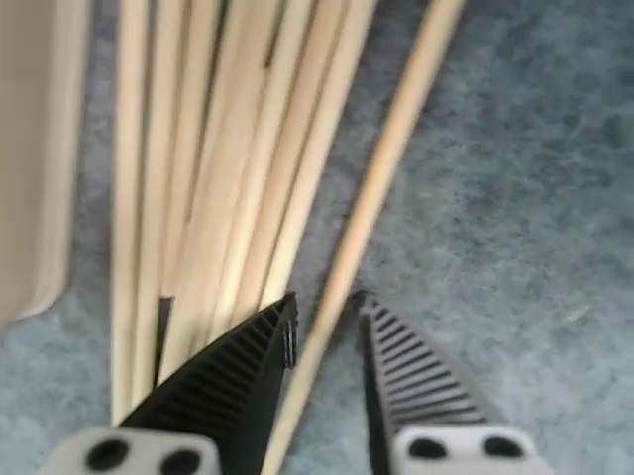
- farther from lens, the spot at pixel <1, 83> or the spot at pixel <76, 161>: The spot at pixel <76, 161>.
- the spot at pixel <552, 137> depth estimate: 10 cm.
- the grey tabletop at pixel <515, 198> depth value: 10 cm.
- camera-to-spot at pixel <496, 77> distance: 9 cm.
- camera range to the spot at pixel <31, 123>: 10 cm.
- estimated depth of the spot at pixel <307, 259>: 11 cm.
